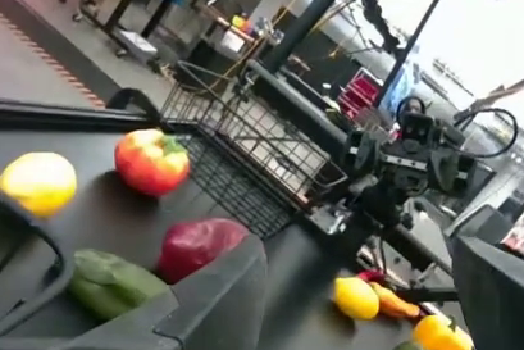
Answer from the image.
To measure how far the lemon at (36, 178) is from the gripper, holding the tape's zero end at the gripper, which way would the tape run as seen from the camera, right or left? left
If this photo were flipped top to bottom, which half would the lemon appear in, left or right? left
